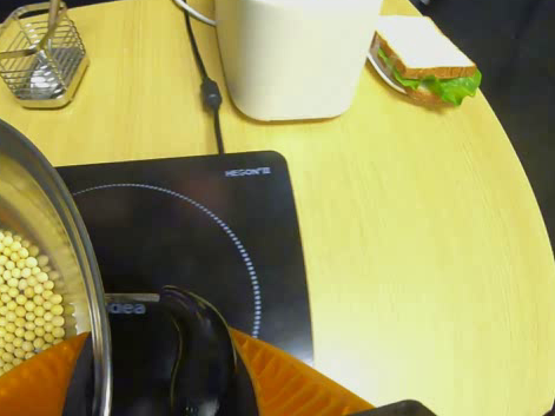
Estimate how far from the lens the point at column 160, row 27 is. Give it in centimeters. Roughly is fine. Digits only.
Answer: 45
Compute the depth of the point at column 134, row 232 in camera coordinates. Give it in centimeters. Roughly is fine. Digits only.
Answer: 26
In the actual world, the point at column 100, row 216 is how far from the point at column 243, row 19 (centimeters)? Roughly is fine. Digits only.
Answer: 20
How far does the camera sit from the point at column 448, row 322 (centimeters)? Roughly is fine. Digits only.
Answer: 30
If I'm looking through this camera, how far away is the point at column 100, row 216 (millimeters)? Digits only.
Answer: 262
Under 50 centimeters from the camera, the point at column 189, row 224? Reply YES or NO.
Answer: YES
